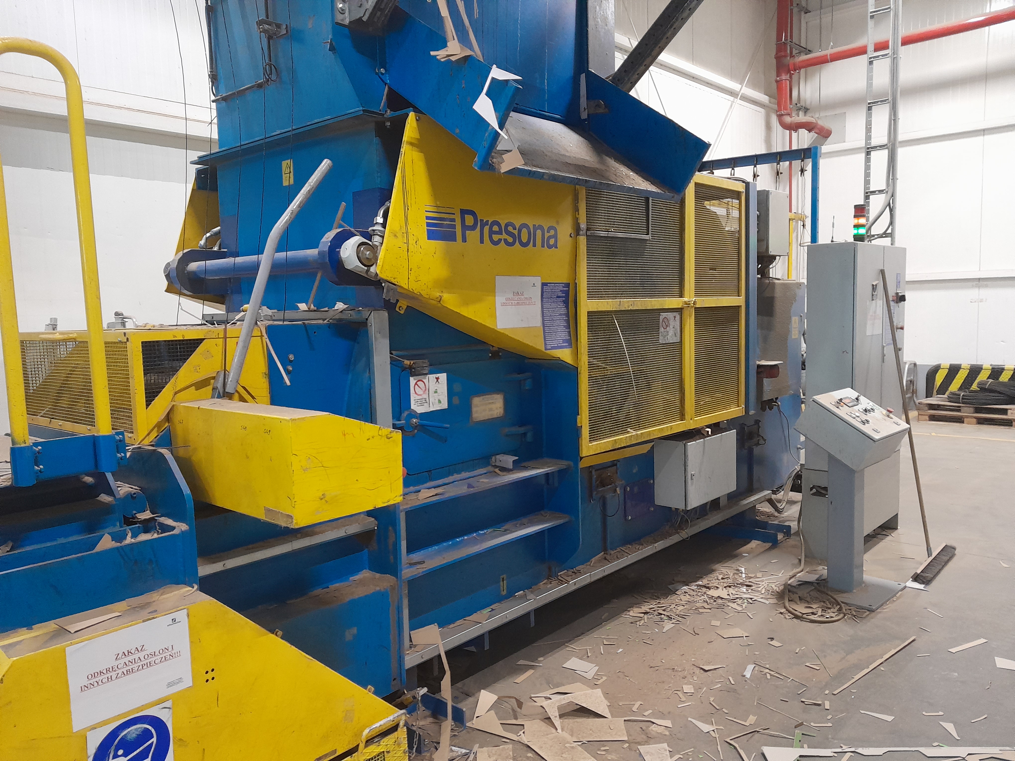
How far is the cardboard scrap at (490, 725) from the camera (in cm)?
308.0
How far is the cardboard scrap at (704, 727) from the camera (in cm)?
307.6
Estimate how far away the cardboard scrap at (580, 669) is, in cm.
358.0
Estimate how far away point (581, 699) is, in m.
3.109
